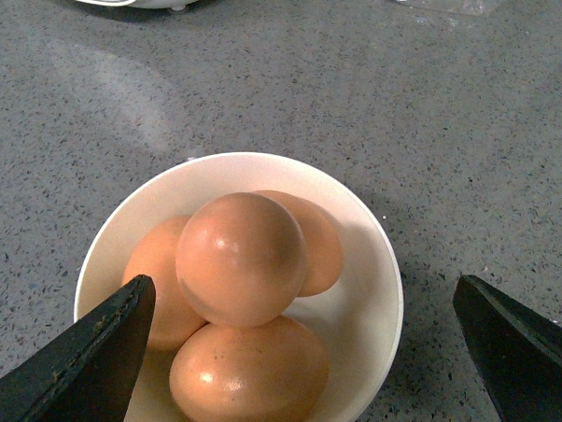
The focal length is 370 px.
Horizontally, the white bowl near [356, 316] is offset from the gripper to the right.
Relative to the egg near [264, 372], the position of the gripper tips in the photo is higher.
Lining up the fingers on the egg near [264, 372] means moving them 0.9cm to the left and 3.8cm down.
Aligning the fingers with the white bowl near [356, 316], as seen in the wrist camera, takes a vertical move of 4.5cm down.
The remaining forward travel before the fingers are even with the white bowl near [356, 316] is 3.1cm.
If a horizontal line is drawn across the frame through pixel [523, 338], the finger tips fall above it.
